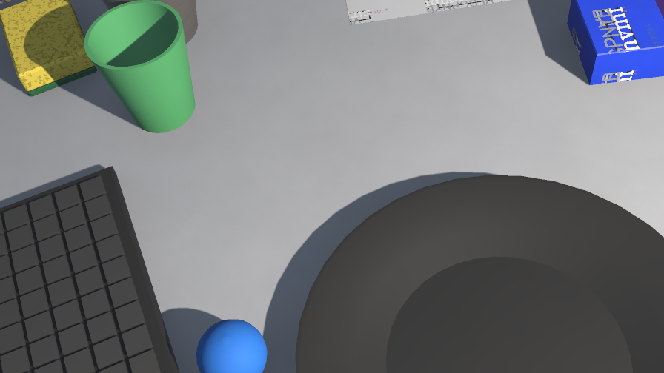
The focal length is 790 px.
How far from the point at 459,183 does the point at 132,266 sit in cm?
23.0

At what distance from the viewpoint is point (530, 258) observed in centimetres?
51.8

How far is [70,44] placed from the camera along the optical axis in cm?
65.6

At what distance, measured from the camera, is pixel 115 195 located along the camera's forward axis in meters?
0.57

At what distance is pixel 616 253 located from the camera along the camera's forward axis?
1.653 feet

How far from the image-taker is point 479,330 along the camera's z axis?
49.3 centimetres

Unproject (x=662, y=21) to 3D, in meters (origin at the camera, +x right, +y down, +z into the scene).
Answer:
(0.248, -0.123, 0.591)

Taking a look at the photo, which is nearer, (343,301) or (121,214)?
(343,301)

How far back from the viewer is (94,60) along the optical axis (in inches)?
22.00

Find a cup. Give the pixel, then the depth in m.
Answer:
[154, 81], 0.567 m

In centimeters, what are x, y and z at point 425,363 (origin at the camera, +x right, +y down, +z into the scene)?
(5.7, 10.8, 48.4)

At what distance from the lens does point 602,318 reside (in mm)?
489

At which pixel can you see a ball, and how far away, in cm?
(231, 348), 46.1 cm

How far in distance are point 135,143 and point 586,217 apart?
341mm

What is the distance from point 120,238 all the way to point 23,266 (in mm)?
67

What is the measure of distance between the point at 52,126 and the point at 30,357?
0.694ft

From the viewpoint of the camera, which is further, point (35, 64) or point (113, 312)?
point (35, 64)

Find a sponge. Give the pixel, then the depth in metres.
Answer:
(45, 44), 0.659 metres

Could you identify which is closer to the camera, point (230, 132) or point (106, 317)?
point (106, 317)

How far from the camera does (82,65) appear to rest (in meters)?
0.66
